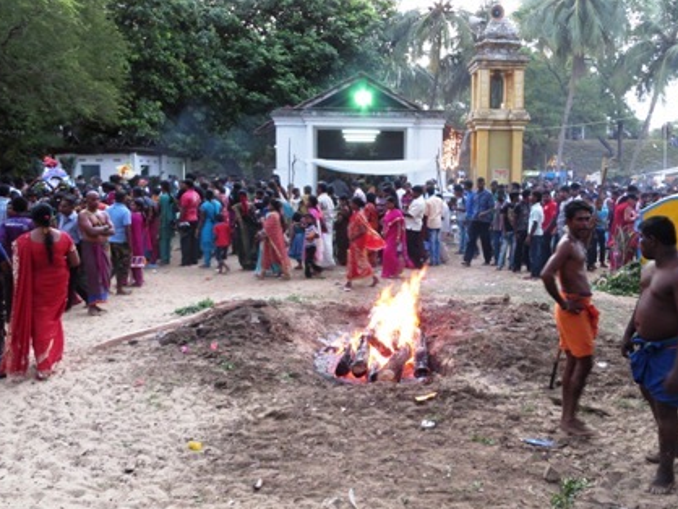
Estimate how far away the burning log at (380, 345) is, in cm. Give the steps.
Edges: (368, 333), (390, 356)
Physical size ≈ 35.5 cm
Size in the image = √((390 - 368)² + (356 - 333)²) = 32 px
Focal length ≈ 660 px
Depth = focal length · physical size / size in the image = 660 · 35.5 / 32 = 732.2 cm
